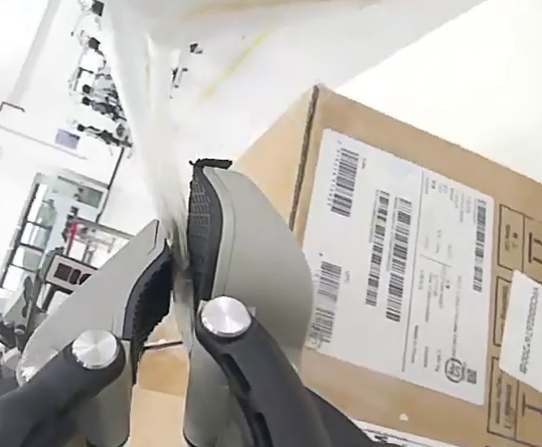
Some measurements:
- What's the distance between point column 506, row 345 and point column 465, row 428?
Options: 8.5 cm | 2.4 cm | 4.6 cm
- 4.6 cm
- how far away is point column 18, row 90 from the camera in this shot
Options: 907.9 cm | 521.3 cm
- 521.3 cm
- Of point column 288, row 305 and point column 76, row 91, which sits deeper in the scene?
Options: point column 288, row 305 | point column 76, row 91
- point column 76, row 91
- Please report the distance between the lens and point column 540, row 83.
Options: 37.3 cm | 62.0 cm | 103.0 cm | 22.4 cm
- 37.3 cm
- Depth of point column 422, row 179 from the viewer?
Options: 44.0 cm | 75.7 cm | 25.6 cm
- 25.6 cm
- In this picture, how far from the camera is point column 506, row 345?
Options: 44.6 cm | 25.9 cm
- 25.9 cm
